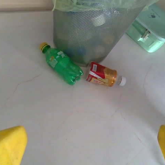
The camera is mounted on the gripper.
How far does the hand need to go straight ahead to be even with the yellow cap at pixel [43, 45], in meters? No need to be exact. Still 0.36 m.
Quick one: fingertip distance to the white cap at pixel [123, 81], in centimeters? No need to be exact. About 37 cm.
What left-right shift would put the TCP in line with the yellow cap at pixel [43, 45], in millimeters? Maybe 150 mm to the left.
